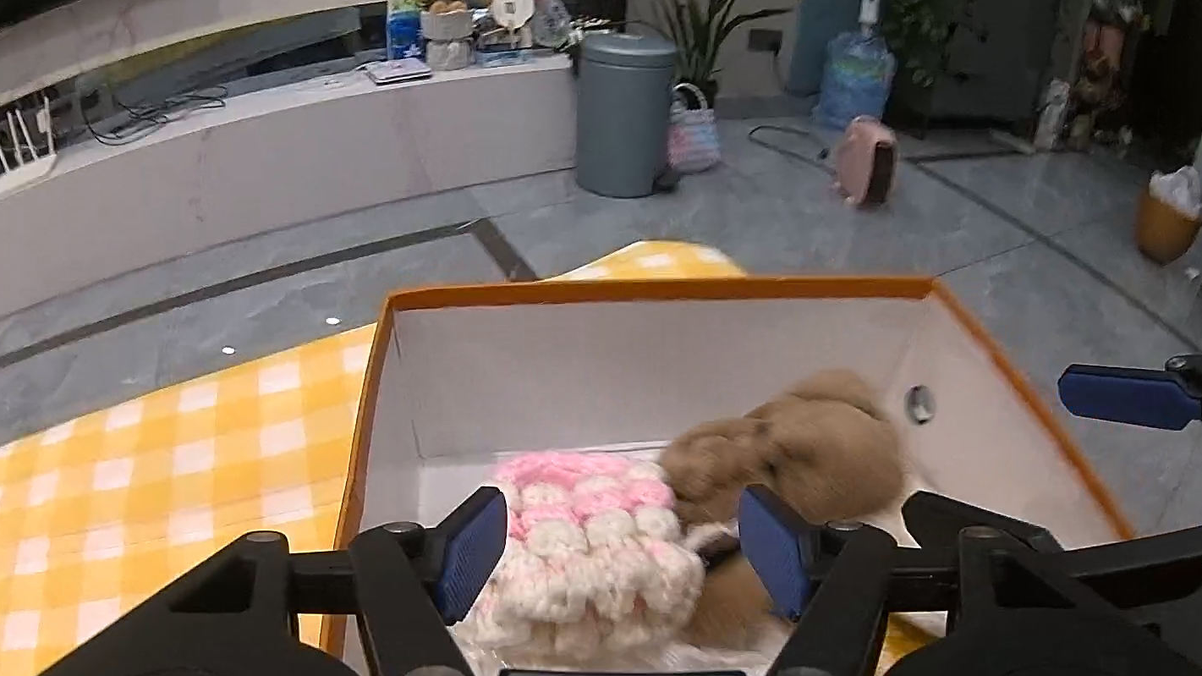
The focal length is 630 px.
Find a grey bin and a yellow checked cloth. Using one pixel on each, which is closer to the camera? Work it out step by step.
Grey bin: at (627, 113), depth ≈ 149.0 cm
Yellow checked cloth: at (112, 486), depth ≈ 29.3 cm
Compare the depths: 29.3 < 149.0
Answer: yellow checked cloth
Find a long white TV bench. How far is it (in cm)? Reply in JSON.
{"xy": [281, 139], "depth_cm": 128.2}
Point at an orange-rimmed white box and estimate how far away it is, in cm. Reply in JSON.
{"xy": [661, 288], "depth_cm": 30.2}
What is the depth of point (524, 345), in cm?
31.1
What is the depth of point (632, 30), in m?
1.85
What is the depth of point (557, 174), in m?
1.73
